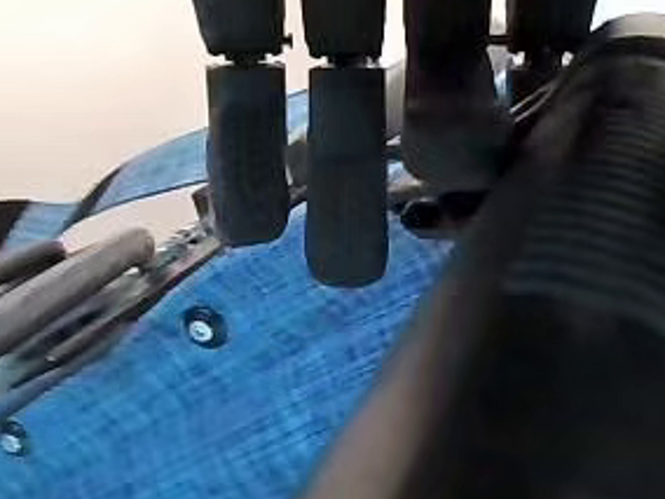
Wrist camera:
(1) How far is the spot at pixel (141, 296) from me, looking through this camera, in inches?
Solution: Approximately 7.6 inches.
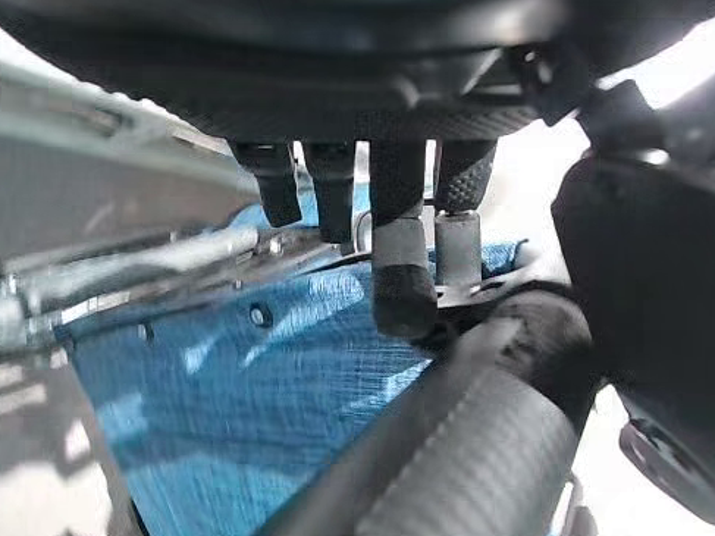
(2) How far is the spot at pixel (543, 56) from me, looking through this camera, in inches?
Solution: Approximately 2.4 inches.
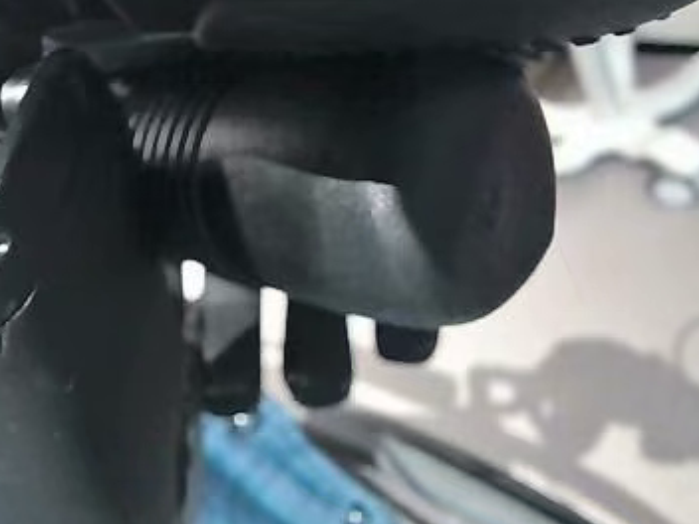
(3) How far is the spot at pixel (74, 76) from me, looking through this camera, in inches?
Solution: Approximately 2.4 inches.
